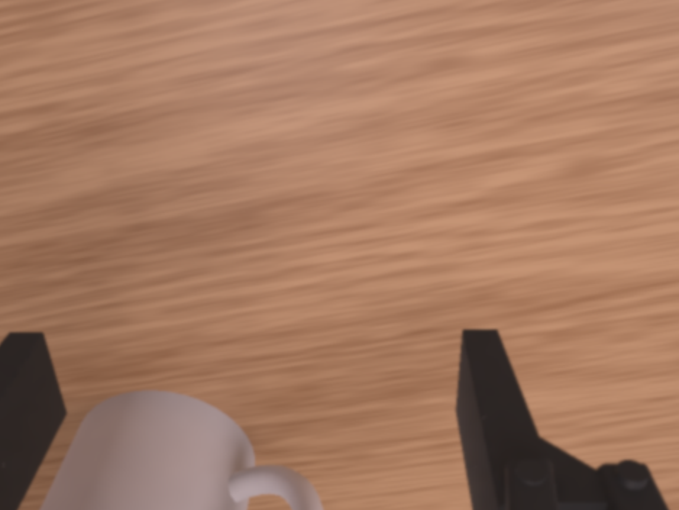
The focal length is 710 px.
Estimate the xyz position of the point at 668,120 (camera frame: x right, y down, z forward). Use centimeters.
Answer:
(9.1, -3.7, 19.8)

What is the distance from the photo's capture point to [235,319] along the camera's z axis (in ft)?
0.800

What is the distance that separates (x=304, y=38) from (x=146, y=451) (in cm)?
14.4

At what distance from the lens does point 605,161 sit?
0.205 m

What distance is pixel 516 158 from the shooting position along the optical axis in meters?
0.206

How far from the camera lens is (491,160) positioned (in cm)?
20.7

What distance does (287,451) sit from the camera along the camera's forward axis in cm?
27.8

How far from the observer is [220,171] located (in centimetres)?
21.4

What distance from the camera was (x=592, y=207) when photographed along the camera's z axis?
0.700ft

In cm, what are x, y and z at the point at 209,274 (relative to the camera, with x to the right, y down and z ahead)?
(-4.3, 0.6, 23.4)

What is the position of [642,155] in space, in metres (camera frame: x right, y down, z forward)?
(0.087, -0.028, 0.204)

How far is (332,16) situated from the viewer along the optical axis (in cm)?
18.8

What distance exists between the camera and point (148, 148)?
0.211 metres

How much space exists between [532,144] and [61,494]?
184 millimetres
